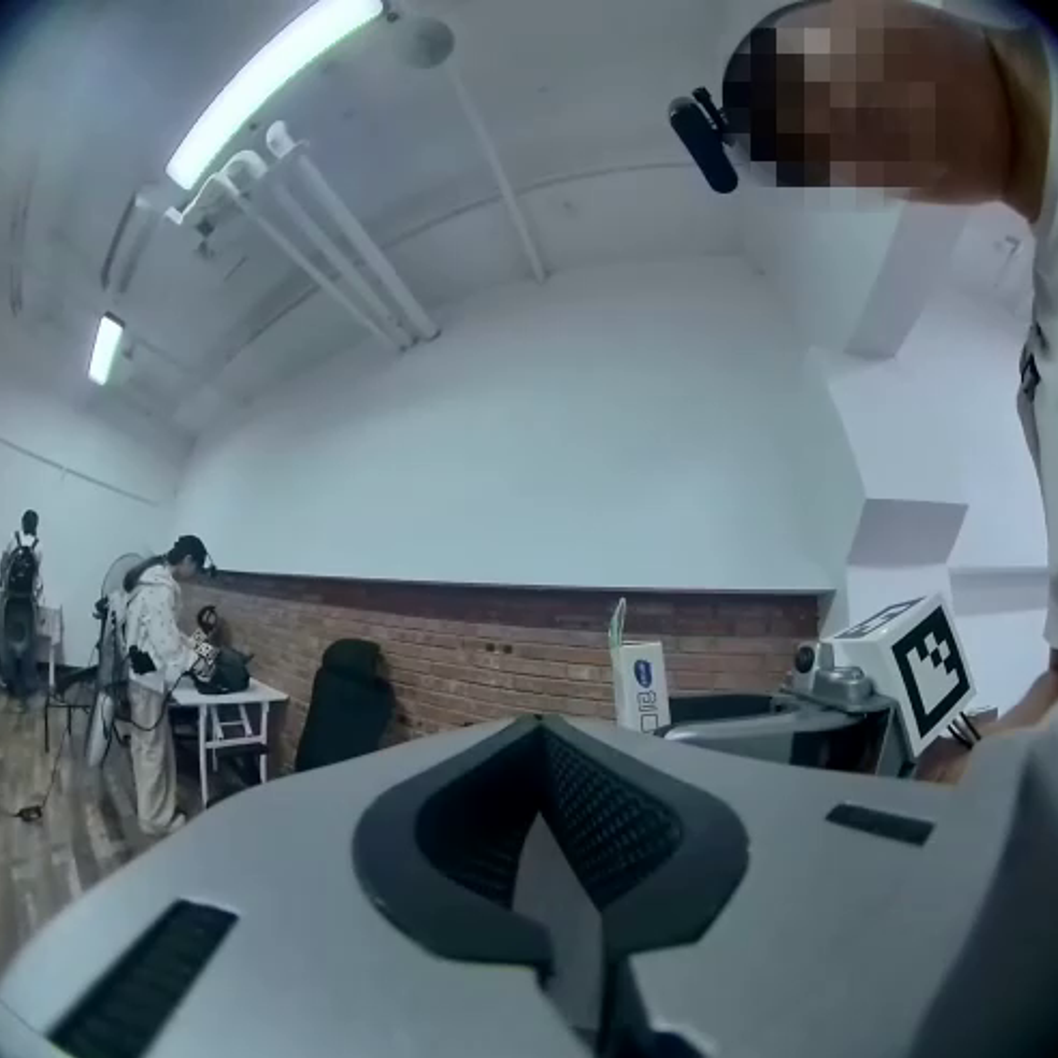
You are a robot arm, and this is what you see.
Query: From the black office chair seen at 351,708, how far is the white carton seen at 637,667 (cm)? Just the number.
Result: 147.3
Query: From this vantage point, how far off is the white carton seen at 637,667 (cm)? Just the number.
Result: 15.6
